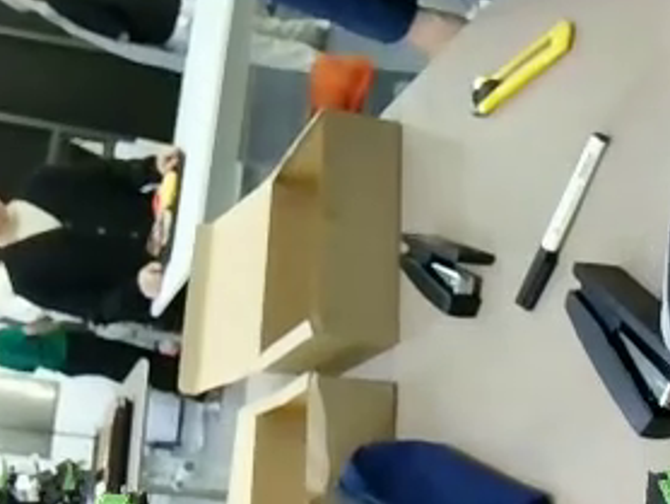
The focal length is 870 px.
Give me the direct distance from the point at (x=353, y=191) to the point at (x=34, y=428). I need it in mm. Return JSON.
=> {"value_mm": 5792}
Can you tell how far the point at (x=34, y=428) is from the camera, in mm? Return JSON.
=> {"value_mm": 6049}
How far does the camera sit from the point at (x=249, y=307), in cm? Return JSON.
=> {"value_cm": 102.3}
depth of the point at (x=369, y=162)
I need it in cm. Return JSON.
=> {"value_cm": 87.6}
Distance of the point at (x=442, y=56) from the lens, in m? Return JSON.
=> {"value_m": 0.832}
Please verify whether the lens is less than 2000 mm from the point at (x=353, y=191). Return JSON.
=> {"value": true}
